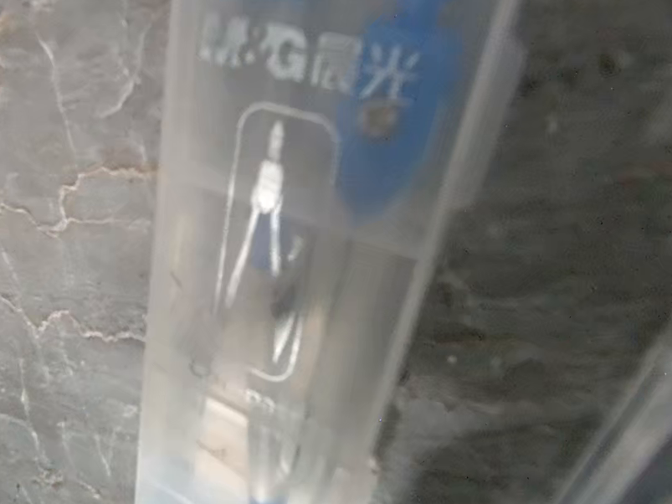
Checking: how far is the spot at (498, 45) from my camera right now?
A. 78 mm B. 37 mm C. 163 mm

A

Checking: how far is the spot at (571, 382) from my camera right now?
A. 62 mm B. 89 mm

B

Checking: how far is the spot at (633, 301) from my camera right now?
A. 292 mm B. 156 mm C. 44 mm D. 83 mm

D

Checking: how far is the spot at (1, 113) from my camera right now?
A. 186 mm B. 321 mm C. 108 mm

C

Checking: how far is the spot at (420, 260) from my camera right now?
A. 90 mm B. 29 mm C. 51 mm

A

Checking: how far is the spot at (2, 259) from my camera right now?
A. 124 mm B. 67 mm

A

